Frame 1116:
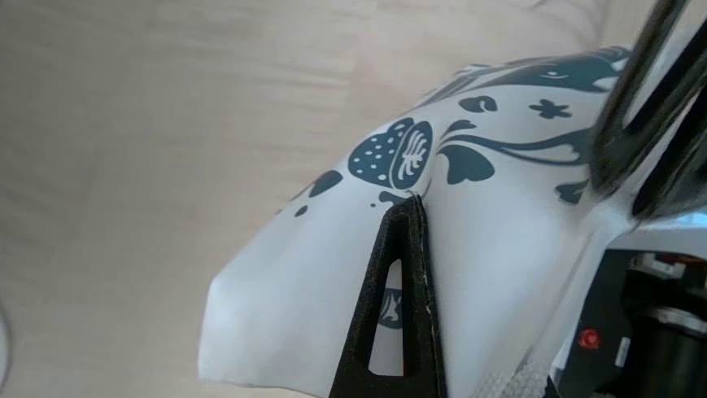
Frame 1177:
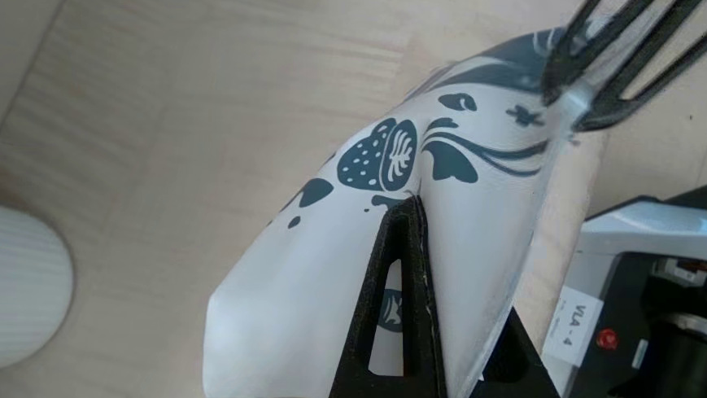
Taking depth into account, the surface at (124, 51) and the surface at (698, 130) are 1081 mm apart.
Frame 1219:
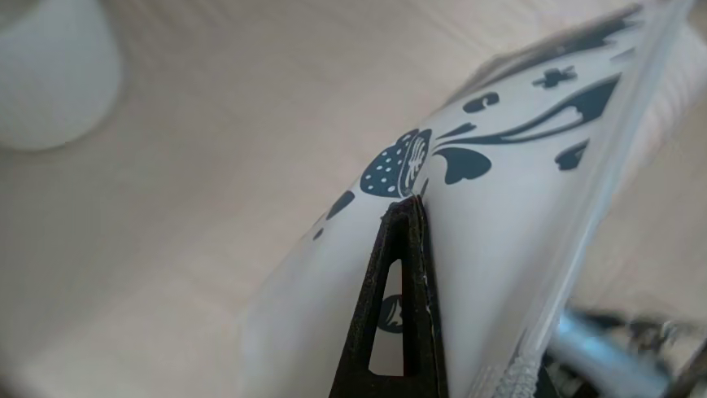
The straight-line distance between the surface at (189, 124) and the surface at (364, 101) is 106 mm.
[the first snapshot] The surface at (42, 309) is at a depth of 291 mm.
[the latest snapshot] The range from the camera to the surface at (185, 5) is 339 mm.
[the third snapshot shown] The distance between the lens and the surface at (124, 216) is 291 mm.
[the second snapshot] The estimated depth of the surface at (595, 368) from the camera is 738 mm.
